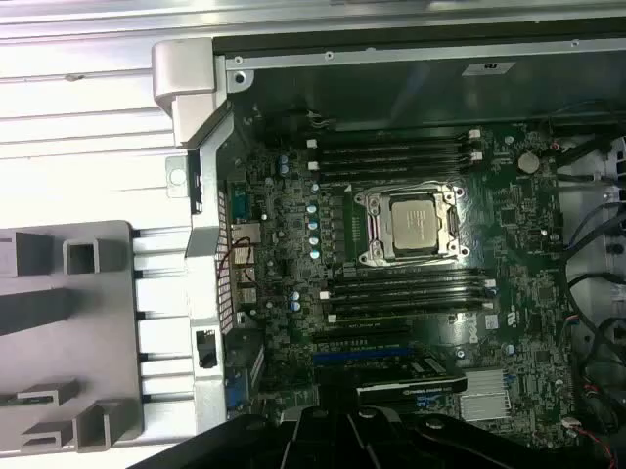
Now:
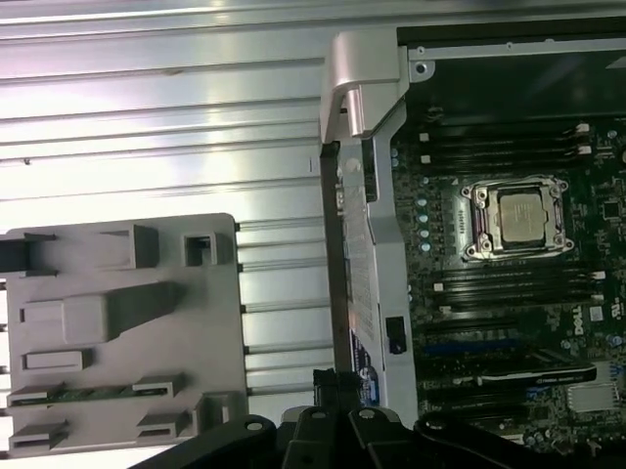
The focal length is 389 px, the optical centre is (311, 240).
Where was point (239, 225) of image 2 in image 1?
[139, 231]
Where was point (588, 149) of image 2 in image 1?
[479, 156]
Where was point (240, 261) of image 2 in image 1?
[137, 268]
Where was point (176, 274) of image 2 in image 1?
[70, 281]
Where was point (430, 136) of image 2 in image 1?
[319, 142]
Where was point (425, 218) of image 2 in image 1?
[315, 225]
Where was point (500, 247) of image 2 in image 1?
[392, 255]
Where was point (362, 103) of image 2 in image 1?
[179, 114]
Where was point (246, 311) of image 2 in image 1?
[145, 317]
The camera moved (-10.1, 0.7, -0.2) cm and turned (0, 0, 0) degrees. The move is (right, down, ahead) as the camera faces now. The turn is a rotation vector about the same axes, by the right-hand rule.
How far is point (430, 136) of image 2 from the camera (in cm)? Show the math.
Same point in image 1: (319, 142)
Lens distortion: small
Corrected for the turn = (319, 142) rotated by (0, 0, 0) degrees = (319, 142)
Disparity in x = 319 - 430 = -111 px
Pixels from centre = 319 - 311 = 8 px
Depth = (focal length · move right - pixels from centre · move ahead) / disparity = (389 · (-10.1) - 8 · (-0.2)) / (-111) = (-3928.9 - (-1.6)) / (-111) = -3927.3 / (-111) = 35.4 cm
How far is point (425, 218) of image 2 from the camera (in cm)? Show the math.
Same point in image 1: (315, 225)
Lens distortion: small
Corrected for the turn = (315, 225) rotated by (0, 0, 0) degrees = (315, 225)
Disparity in x = 315 - 425 = -110 px
Pixels from centre = 315 - 311 = 4 px
Depth = (focal length · move right - pixels from centre · move ahead) / disparity = (389 · (-10.1) - 4 · (-0.2)) / (-110) = (-3928.9 - (-0.8)) / (-110) = -3928.1 / (-110) = 35.7 cm
